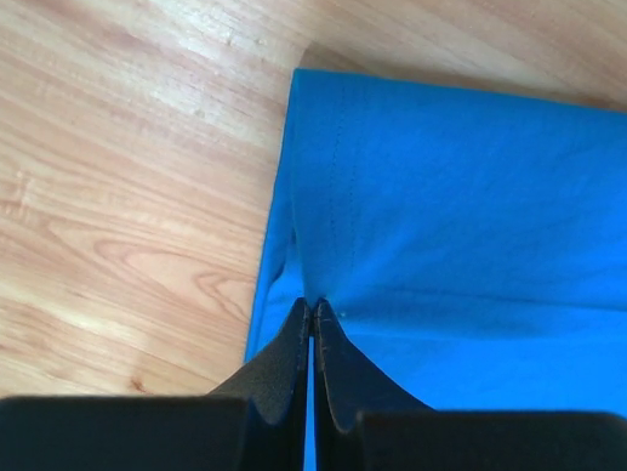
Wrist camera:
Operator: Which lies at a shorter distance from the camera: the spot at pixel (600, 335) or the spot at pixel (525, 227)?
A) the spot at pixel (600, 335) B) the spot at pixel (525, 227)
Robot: B)
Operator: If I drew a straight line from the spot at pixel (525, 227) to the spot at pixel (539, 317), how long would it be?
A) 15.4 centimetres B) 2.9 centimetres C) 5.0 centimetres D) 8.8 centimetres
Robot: C)
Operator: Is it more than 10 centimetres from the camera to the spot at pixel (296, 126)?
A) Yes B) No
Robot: A)
